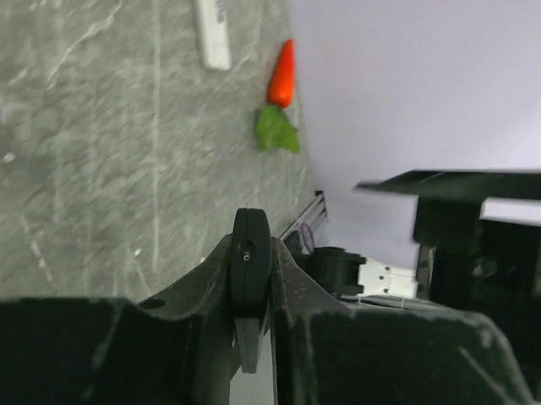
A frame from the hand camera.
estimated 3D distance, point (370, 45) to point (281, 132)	288 mm
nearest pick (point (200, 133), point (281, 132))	point (200, 133)
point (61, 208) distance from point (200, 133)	202 mm
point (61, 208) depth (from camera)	273 mm
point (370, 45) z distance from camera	660 mm
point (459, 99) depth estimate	629 mm
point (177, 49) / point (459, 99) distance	531 mm
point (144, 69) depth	350 mm
